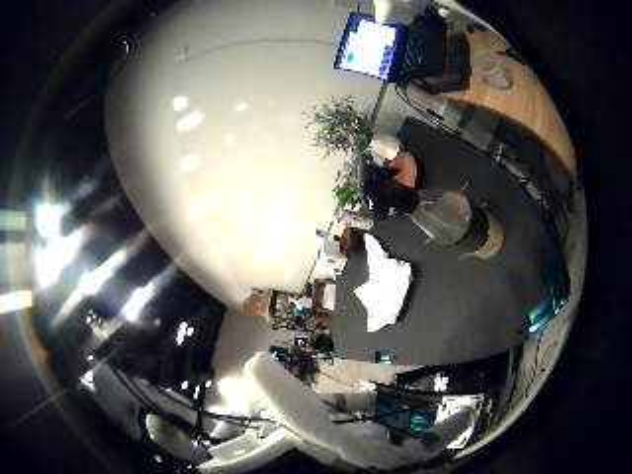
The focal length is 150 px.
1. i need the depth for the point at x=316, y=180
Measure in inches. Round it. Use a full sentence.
The estimated depth of the point at x=316, y=180 from the camera is 40 inches.
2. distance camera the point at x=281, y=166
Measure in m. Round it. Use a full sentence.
The point at x=281, y=166 sits 0.98 metres from the camera.
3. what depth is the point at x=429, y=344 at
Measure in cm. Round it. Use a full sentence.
The camera is separated from the point at x=429, y=344 by 25 centimetres.
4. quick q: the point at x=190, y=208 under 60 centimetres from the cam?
no
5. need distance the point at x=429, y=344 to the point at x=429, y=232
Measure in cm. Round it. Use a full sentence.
The distance separating the point at x=429, y=344 and the point at x=429, y=232 is roughly 31 centimetres.
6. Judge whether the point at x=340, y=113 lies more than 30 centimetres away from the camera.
yes
